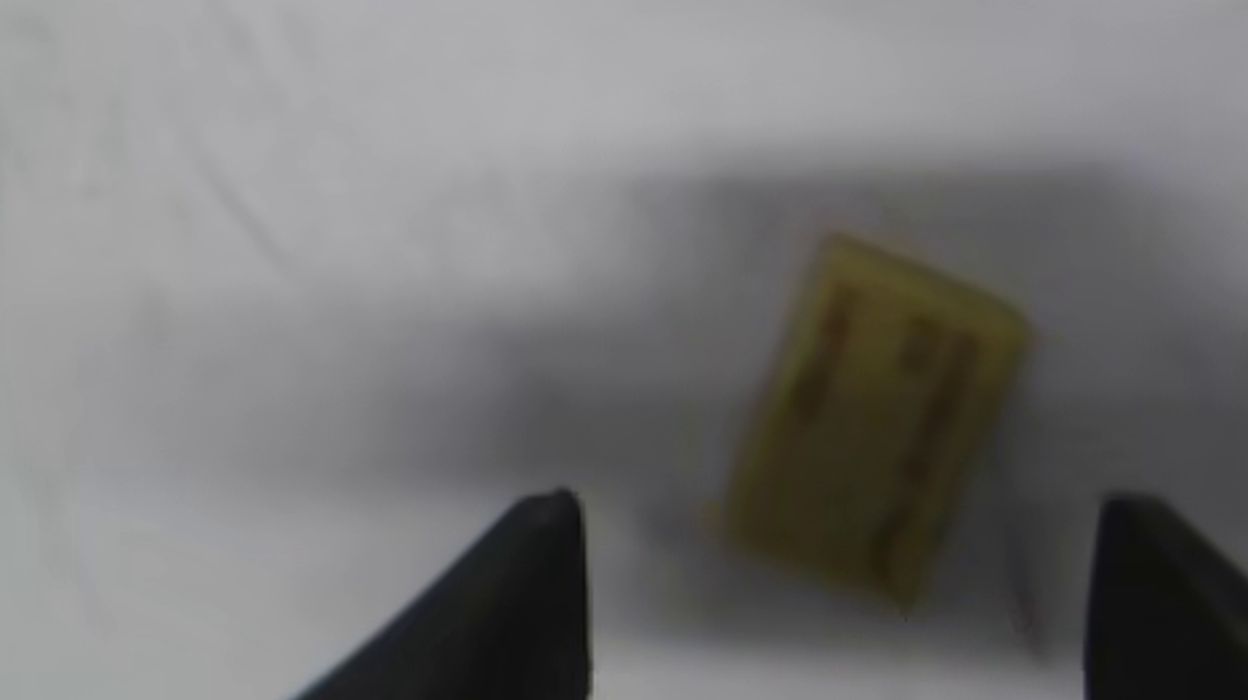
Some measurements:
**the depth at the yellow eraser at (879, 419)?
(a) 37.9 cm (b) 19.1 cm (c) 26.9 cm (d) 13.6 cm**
d

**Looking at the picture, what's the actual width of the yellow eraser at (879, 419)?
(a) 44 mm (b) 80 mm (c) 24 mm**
c

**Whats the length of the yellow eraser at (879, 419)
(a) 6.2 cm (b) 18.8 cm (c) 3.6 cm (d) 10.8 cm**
c

